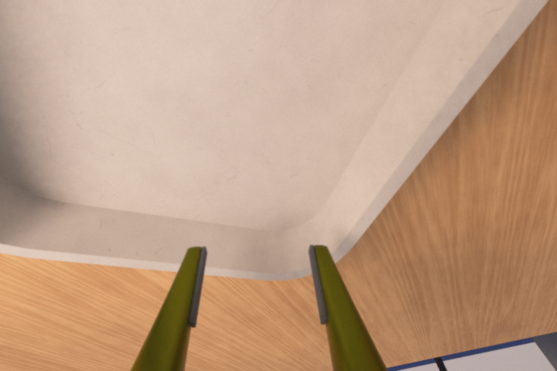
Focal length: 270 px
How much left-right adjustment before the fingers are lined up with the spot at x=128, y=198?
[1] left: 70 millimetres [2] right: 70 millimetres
1
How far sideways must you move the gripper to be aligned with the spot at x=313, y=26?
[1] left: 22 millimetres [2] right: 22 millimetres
2
